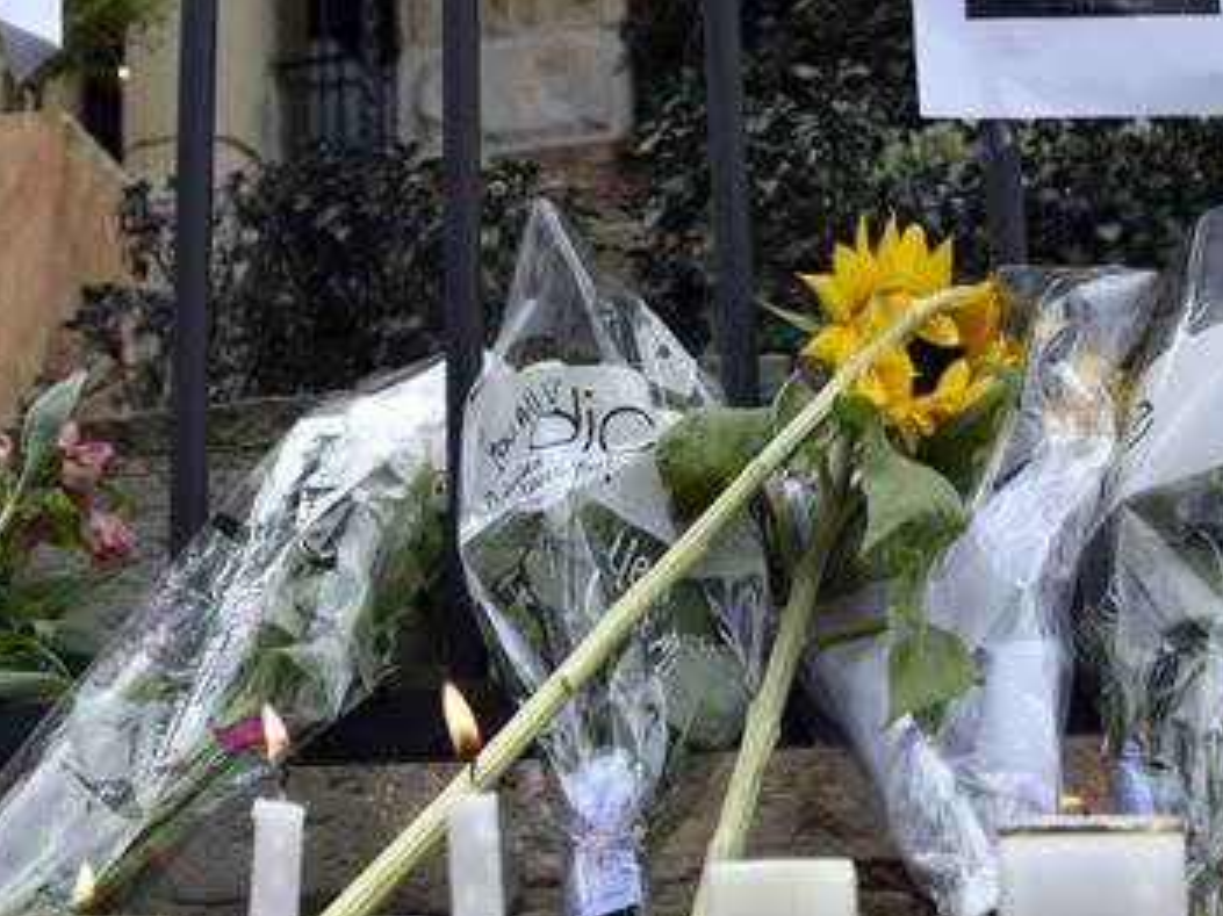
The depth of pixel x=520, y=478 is 1.68 m.
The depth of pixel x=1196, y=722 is 1.60 m.
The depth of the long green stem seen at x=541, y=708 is 1.52 m.
